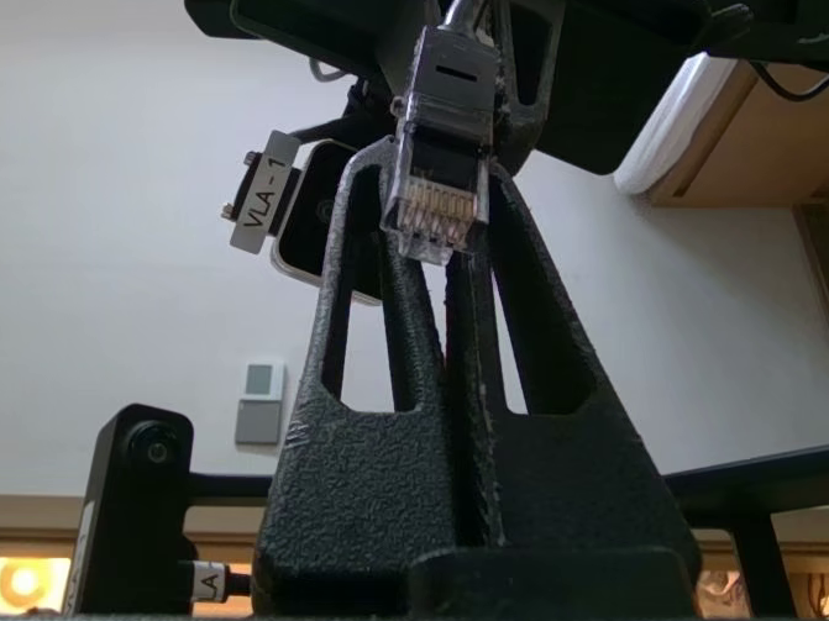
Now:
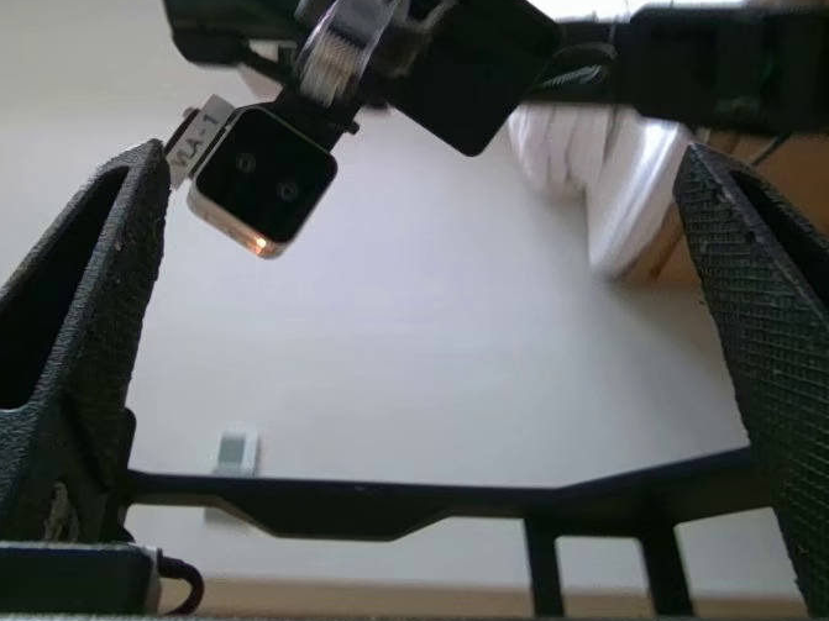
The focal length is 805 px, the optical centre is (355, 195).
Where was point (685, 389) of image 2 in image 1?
[711, 306]
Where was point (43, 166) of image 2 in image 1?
[54, 96]
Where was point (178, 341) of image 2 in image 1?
[201, 271]
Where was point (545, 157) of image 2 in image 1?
hidden
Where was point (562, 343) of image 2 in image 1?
[587, 264]
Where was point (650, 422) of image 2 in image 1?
[682, 348]
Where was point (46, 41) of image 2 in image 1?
out of view
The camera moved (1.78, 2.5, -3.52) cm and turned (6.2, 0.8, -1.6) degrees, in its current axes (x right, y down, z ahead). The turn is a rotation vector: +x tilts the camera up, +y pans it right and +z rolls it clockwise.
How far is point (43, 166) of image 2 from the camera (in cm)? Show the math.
In image 1: (54, 96)
Lens distortion: small
Corrected for the turn = (54, 96) rotated by (-6.2, -0.8, 1.6) degrees = (45, 175)
Parallax in y = 175 − 166 = 9 px, too small to triangulate
Estimated depth ≈ 205.7 cm
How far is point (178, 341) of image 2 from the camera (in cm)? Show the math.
In image 1: (201, 271)
Lens distortion: small
Corrected for the turn = (201, 271) rotated by (-6.2, -0.8, 1.6) degrees = (183, 356)
Parallax in y = 356 − 341 = 15 px
Pixels from centre = 356 − 195 = 161 px
Depth = (focal length × move down − pixels from centre × move ahead) ÷ parallax = (805 × 2.5 − 161 × (-3.52)) ÷ 15 = (2012.5 − (-566.72)) ÷ 15 = 2579.22 ÷ 15 = 171.9 cm
